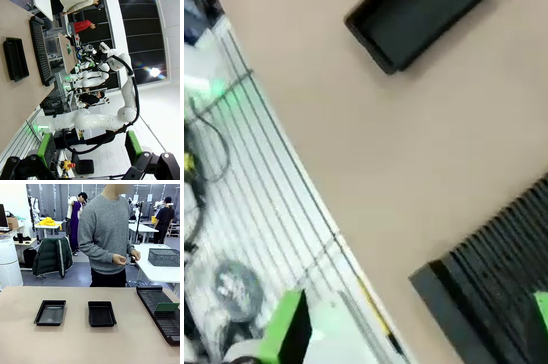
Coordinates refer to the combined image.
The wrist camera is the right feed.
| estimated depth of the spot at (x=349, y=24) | 55.6cm |
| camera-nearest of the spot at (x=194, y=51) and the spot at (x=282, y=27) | The spot at (x=282, y=27) |
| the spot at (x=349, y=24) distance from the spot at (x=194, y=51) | 57.7cm |
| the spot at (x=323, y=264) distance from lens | 71.4cm |
